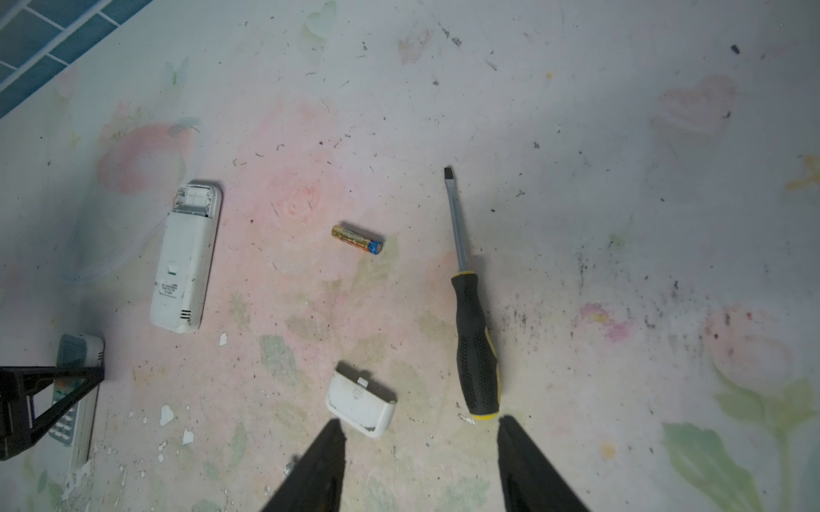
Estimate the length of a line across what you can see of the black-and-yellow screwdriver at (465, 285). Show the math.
Real size ≈ 16.0 cm
Edge pixels: (448, 166), (485, 419)
Size in pixels = √((485 − 448)² + (419 − 166)²) = 256 px
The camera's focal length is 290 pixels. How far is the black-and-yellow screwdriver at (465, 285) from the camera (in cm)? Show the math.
Distance = focal length × real size / size in pixels = 290 × 16.0 / 256 = 18.1 cm
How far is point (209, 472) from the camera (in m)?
0.26
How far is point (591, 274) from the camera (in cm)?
17.9
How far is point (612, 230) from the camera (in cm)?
17.8
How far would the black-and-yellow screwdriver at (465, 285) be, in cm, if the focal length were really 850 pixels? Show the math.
Distance = focal length × real size / size in pixels = 850 × 16.0 / 256 = 53.1 cm
